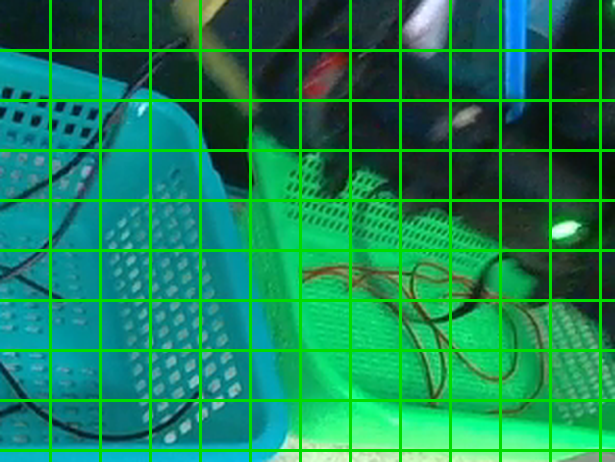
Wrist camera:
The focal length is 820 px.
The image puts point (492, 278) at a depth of 80.5 cm.
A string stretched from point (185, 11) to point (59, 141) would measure 20.1 cm.
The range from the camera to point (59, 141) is 52.0 cm.
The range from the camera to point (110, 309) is 52.3 cm.
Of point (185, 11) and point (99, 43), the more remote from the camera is point (99, 43).
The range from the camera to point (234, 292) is 45.7 cm.
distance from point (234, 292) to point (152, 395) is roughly 8.1 cm
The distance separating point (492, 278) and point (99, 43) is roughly 43.6 cm.
